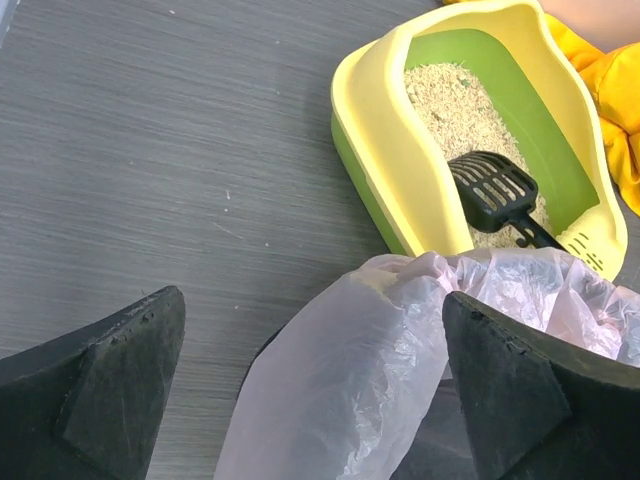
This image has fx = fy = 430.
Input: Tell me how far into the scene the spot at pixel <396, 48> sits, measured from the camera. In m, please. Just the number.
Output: 0.378
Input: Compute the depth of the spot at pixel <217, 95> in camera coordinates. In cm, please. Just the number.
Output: 48.4
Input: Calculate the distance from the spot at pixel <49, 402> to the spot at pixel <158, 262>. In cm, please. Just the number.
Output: 36.0
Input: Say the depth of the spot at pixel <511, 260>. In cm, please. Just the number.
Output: 22.3
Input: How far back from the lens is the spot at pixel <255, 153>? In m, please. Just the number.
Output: 0.479
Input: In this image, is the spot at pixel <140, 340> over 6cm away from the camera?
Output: Yes
